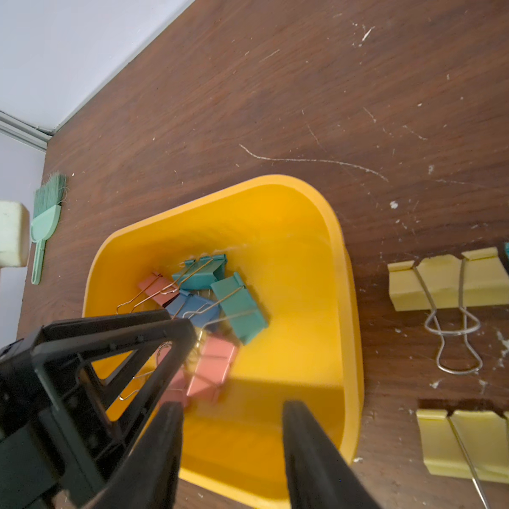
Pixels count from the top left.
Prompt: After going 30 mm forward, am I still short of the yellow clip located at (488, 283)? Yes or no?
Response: yes

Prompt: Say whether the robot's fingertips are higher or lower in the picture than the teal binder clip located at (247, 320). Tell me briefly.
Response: The robot's fingertips are lower in the picture.

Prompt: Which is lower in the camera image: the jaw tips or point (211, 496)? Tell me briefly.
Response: In the camera image, point (211, 496) appears lower than the jaw tips.

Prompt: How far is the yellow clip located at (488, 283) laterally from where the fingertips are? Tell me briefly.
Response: 133 mm right, roughly.

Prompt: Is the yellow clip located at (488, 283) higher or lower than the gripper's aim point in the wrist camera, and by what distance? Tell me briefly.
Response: 13 mm up.

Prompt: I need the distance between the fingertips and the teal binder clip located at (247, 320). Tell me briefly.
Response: 130 mm, roughly.

